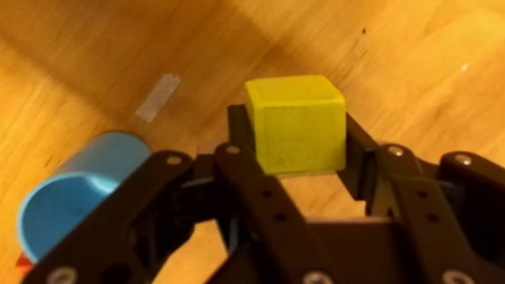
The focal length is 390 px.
is the yellow cube at (x=299, y=137) thinner than 2 cm across
True or false?
False.

How far away does the yellow cube at (x=299, y=137) sit from the point where this was shot? No need to be exact.
15 cm.

